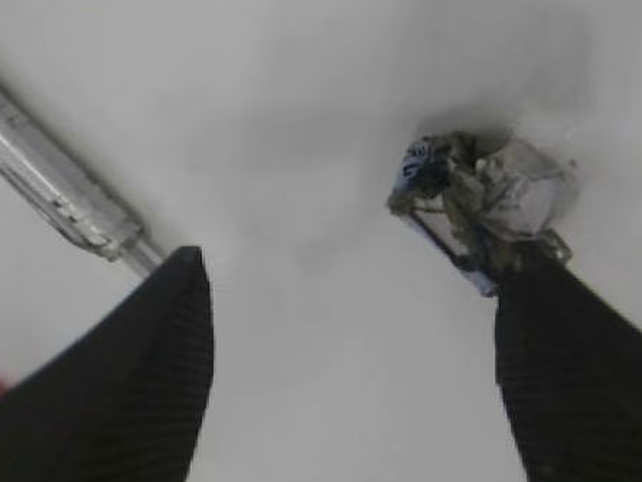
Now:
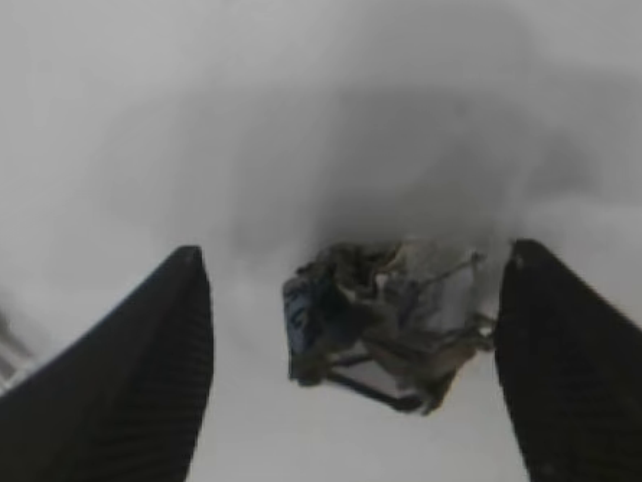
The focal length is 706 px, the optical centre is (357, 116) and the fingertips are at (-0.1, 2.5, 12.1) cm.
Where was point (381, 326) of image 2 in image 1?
[467, 196]
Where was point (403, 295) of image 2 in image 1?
[496, 184]
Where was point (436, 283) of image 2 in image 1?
[523, 183]
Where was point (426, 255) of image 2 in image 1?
[521, 156]
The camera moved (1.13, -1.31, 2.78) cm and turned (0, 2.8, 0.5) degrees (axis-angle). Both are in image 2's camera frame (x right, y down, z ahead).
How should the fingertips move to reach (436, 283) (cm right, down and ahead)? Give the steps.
Same point in image 1: (523, 183)
Lens distortion: small
Corrected for the turn = (523, 183) rotated by (0, -2.8, -0.5) degrees = (488, 181)
Shift in y = 181 - 283 = -102 px
Pixels from centre = 181 - 116 = 65 px
Depth = (focal length * move down - pixels from centre * move ahead) / shift = (706 * (-1.31) - 65 * 2.78) / (-102) = (-924.86 - 180.7) / (-102) = -1105.56 / (-102) = 10.8 cm
Right of the camera = (x - centre x) * depth / focal length = (436 - 357) * 10.8 / 706 = 1.2 cm
Down from the camera = (y - centre y) * depth / focal length = (283 - 116) * 10.8 / 706 = 2.6 cm
Offset = (right, down, depth) - fingertips = (1.2, 2.6, 10.8) - (-0.1, 2.5, 12.1) = (1.3, 0.1, -1.3) cm
Between the fingers? yes
